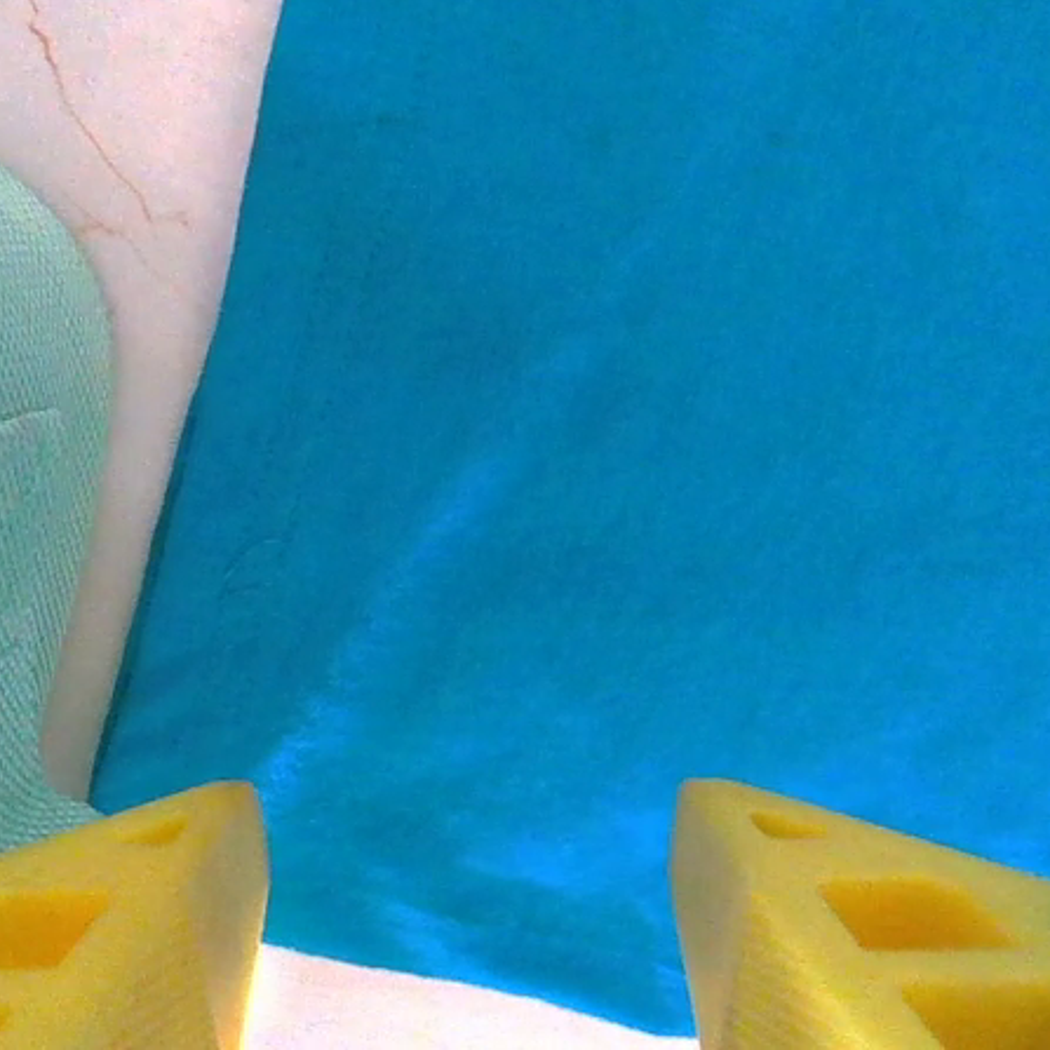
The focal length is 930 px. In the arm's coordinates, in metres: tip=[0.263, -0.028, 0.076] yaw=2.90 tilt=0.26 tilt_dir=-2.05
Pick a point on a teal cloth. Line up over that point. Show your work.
Teal cloth: pixel (703, 391)
Spot straight below the gripper: (444, 627)
Gap right in the picture ≈ 0.041 m
Gap up in the picture ≈ 0.038 m
Picture right, in the arm's axes = (cos(yaw), sin(yaw)) = (cos(2.90), sin(2.90)) = (-0.971, 0.239)
Picture up, in the arm's axes = (-sin(yaw), cos(yaw)) = (-0.239, -0.971)
Move = gap right · picture right + gap up · picture up = 0.041 · (-0.971, 0.239) + 0.038 · (-0.239, -0.971) = (-0.049, -0.027) m
New position = tip + move = (0.263, -0.028) + (-0.049, -0.027) = (0.214, -0.055) m
Distance to move = √((-0.049)² + (-0.027)²) = 0.056 m
Lined up before the move (within 0.02 m)? 0.056 ≥ 0.02, so no
